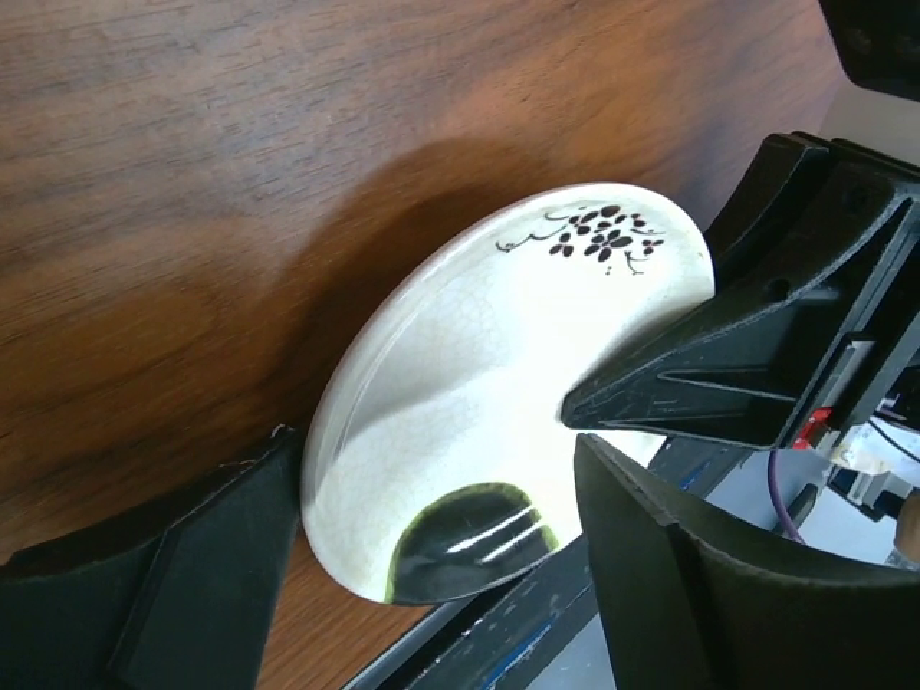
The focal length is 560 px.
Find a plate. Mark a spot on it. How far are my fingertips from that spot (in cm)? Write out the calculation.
Where the fingertips would meet: pixel (438, 442), depth: about 14.8 cm
Plate: pixel (439, 488), depth: about 18.0 cm
Forward = object depth - fingertip depth = 18.0 - 14.8 = 3.2 cm
Right of the fingertips: about -0.2 cm
Down from the fingertips: about 2.0 cm
Distance = sqrt(forward^2 + right^2 + down^2) = sqrt(3.2^2 + (-0.2)^2 + 2.0^2) = 3.8 cm
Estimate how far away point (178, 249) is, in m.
0.110
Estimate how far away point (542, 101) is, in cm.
15.7
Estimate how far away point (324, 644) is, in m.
0.198
